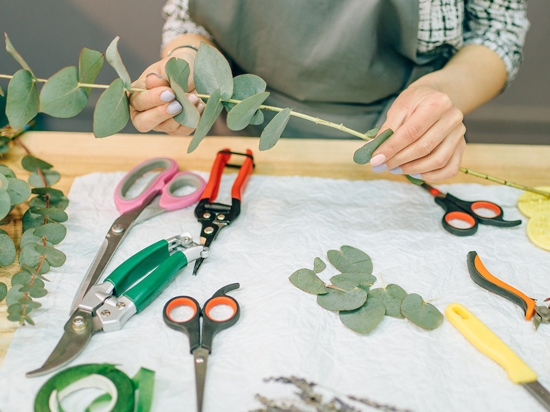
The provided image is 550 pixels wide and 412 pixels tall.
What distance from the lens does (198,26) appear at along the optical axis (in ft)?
3.07

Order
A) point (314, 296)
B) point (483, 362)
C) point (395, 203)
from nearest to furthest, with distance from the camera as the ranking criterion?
point (483, 362)
point (314, 296)
point (395, 203)

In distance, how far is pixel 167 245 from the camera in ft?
2.14

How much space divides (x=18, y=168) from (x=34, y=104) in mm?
356

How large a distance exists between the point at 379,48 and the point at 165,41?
0.39 metres

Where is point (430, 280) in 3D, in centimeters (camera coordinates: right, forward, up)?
(21, 61, -10)

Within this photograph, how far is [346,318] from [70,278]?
1.19 ft

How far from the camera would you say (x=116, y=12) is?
4.42ft

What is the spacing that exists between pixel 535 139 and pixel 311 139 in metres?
0.97

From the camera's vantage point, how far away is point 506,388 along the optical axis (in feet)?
1.57

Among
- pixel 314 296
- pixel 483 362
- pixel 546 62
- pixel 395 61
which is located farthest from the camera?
pixel 546 62

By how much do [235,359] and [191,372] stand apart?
0.16 feet

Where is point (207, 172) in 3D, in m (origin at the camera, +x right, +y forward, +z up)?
(-0.11, 0.85, 0.06)

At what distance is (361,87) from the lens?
910 millimetres

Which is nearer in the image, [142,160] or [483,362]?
[483,362]

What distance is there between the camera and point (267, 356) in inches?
21.1

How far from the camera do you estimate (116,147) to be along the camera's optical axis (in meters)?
0.91

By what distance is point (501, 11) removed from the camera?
2.78 feet

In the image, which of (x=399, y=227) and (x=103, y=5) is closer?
(x=399, y=227)

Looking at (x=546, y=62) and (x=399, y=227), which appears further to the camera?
(x=546, y=62)

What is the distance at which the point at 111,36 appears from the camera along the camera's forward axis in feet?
4.54

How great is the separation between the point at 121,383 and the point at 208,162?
445mm

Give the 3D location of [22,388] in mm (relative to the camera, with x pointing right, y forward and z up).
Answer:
(-257, 530, -188)
